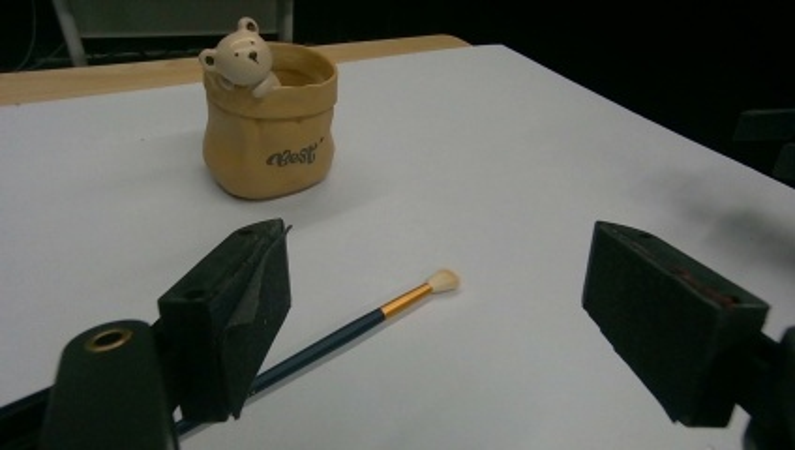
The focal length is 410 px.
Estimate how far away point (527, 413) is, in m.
0.19
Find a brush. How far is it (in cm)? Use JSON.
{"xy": [443, 282], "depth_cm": 23.7}
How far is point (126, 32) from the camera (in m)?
1.37
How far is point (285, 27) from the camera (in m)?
1.62
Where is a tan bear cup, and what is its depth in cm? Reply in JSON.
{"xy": [269, 79], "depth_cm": 21.9}
